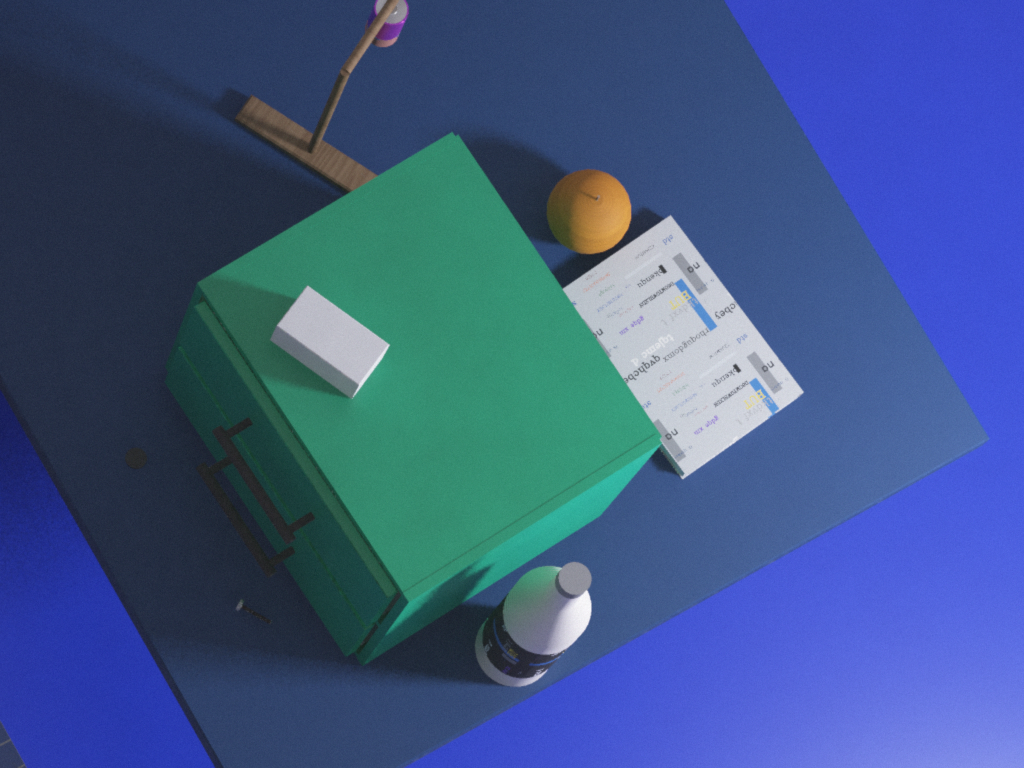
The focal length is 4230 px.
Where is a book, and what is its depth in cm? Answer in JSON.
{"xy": [682, 345], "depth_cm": 416.8}
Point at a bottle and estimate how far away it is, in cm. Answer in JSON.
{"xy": [534, 624], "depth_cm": 386.8}
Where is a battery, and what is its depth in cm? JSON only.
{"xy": [390, 24], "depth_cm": 398.4}
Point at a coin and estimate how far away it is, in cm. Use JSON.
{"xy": [136, 458], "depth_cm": 405.2}
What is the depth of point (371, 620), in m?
3.872
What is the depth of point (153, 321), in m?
4.094
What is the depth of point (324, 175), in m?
4.155
